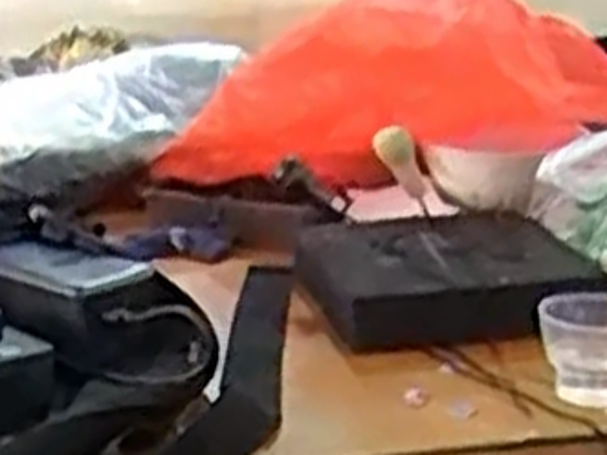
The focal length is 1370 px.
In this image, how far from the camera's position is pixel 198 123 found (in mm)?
987

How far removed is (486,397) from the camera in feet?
2.114

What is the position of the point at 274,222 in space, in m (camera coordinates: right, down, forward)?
(-0.019, -0.003, 0.874)

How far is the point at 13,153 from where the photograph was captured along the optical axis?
98.3 cm

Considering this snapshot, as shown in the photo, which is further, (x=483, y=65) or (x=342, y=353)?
(x=483, y=65)

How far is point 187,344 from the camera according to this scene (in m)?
0.677

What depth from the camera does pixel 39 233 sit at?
75.5 centimetres

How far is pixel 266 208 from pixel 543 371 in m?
0.288

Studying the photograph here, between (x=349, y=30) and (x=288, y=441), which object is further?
(x=349, y=30)

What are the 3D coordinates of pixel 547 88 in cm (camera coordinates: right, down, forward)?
(14.6, -8.3, 82.6)

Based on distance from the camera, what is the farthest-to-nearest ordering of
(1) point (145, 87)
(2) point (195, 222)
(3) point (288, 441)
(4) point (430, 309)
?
(1) point (145, 87) → (2) point (195, 222) → (4) point (430, 309) → (3) point (288, 441)

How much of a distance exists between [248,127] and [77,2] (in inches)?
10.92

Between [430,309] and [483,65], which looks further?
[483,65]

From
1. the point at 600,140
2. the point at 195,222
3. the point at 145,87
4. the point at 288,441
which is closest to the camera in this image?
the point at 288,441

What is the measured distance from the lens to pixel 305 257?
2.679 feet

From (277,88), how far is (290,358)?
34.2 centimetres

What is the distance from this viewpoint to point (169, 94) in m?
1.036

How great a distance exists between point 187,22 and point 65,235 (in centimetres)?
42.6

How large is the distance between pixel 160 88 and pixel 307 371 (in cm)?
40.1

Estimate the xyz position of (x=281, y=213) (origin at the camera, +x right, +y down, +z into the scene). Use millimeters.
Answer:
(-14, -9, 866)

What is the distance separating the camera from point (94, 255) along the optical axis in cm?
72.9

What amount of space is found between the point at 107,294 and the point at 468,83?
12.70 inches

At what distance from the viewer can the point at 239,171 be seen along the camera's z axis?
0.943m
